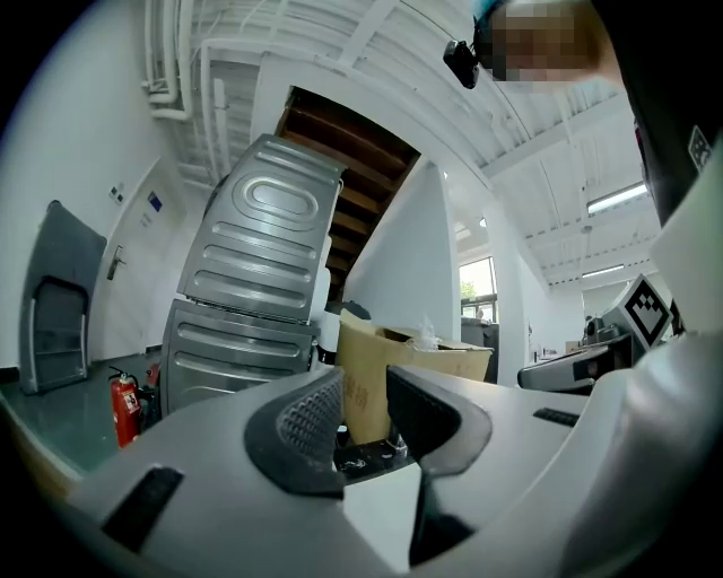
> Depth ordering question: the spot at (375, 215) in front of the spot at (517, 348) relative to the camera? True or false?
false
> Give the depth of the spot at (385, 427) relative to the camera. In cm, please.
44 cm
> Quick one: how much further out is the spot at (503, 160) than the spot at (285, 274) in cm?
65 cm
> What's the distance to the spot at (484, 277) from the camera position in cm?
309 cm
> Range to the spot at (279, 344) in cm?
53 cm
